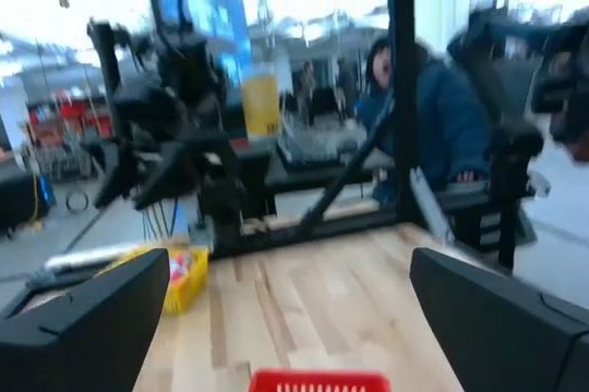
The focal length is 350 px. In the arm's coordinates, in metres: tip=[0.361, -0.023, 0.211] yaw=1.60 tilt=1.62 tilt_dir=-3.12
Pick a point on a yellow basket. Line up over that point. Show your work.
Yellow basket: at (185, 289)
Going straight down, the gripper lands: below the image
Error right in the image: about -0.155 m
Error up in the image: about 0.358 m
Image right, in the arm's axes = (cos(yaw), sin(yaw)) = (cos(1.60), sin(1.60)) = (-0.029, 1.000)
Image up, in the arm's axes = (-sin(yaw), cos(yaw)) = (-1.000, -0.029)
Move = error right * image right + error up * image up = -0.155 * (-0.029, 1.000) + 0.358 * (-1.000, -0.029) = (-0.354, -0.165) m
Goal = tip + move = (0.361, -0.023) + (-0.354, -0.165) = (0.007, -0.188) m
Length of the move = sqrt((-0.354)^2 + (-0.165)^2) = 0.391 m
Lined up already (within 0.02 m)? 0.391 >= 0.02, so no
